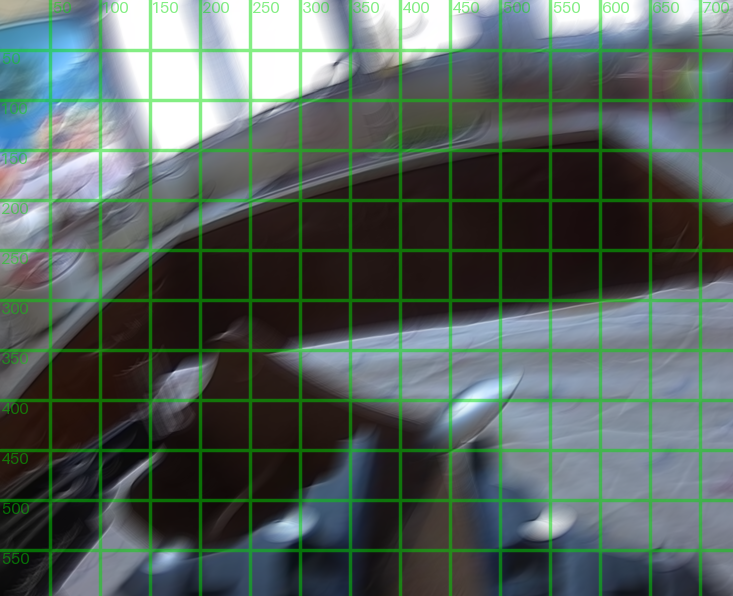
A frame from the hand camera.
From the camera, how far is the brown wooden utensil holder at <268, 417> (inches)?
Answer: 6.3
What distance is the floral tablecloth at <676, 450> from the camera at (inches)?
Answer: 8.2
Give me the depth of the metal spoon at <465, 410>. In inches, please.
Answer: 4.5
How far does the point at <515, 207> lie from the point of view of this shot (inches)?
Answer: 42.3
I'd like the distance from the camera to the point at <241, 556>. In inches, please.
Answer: 2.6
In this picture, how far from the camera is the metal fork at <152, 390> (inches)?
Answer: 7.2
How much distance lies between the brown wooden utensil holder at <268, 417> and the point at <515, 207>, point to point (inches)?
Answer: 41.6
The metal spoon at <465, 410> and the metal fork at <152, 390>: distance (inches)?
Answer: 6.0
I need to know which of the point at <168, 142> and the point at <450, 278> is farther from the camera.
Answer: point at <168, 142>
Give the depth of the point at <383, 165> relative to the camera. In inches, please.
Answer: 43.7
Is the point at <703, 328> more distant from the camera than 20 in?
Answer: nope
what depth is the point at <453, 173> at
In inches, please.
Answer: 42.3
